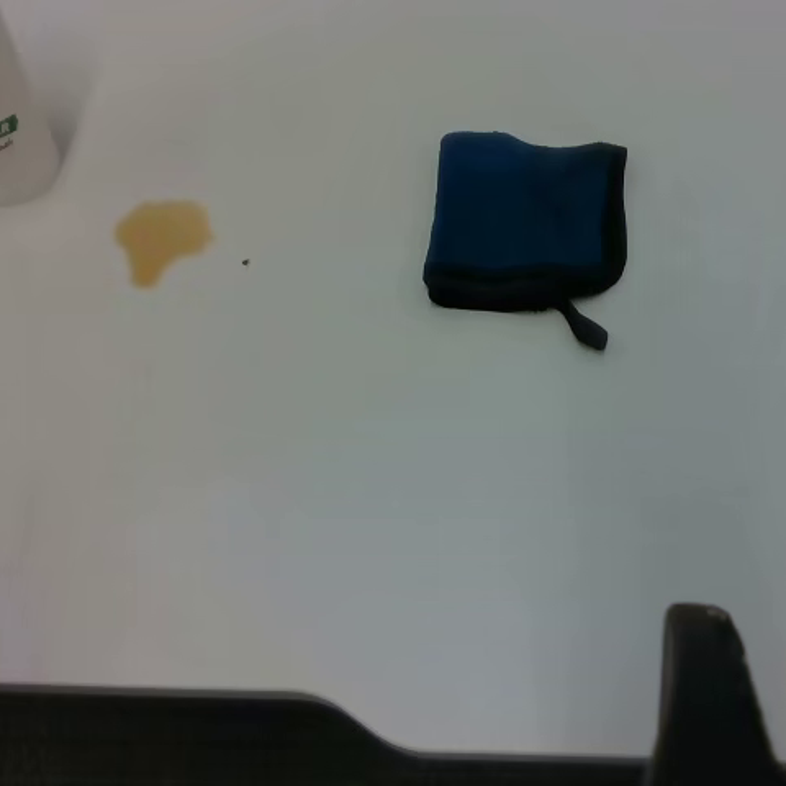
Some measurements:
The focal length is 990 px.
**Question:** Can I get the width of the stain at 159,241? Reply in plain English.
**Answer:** The physical width of the stain at 159,241 comes out to 5.4 centimeters.

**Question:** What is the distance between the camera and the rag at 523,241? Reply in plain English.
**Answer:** The rag at 523,241 has a depth from the camera of 55.9 centimeters.

